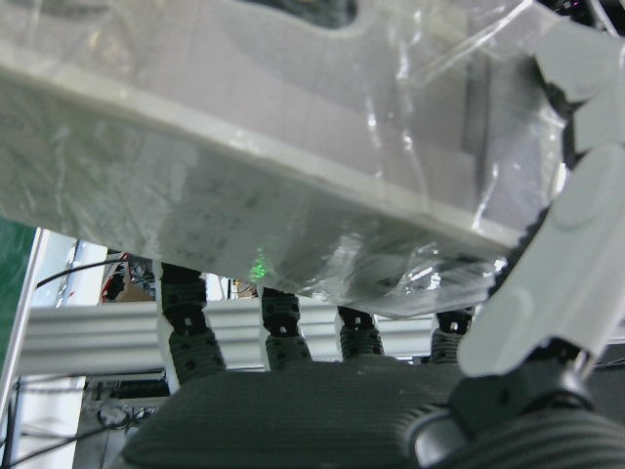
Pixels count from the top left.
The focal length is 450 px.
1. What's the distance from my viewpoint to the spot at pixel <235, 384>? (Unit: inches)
Approximately 3.9 inches
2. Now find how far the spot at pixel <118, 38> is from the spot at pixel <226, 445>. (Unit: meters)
Approximately 0.085 meters
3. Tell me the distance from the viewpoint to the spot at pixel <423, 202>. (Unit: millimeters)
Approximately 120 millimeters
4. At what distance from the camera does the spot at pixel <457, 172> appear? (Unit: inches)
Approximately 4.5 inches
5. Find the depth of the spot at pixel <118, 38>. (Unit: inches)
Approximately 3.7 inches
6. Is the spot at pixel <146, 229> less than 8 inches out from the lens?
Yes
